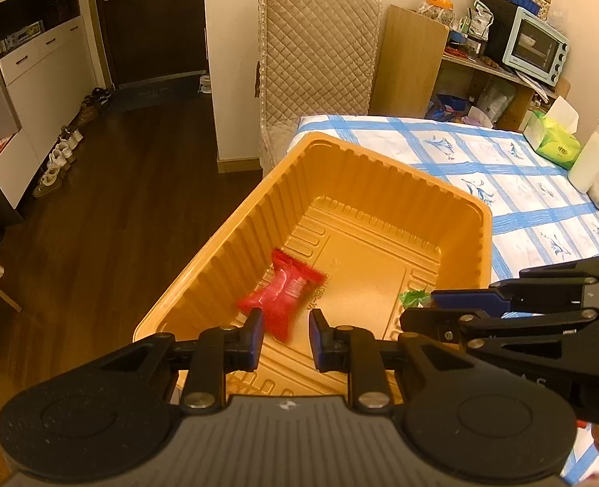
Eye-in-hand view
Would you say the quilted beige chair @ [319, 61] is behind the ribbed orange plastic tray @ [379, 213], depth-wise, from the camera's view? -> yes
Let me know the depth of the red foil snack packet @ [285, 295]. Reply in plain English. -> Depth: 23.1 cm.
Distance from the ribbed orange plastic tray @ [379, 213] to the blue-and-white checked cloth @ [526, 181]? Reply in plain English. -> Roughly 36.6 cm in a straight line.
